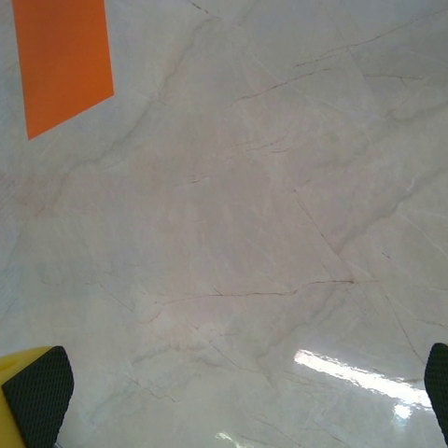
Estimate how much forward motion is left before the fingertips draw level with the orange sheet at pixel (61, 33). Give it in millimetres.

Looks like 340 millimetres.

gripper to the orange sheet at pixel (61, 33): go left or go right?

Should be left.

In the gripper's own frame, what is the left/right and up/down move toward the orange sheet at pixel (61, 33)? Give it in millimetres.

The gripper should go 183 millimetres left and 85 millimetres up.

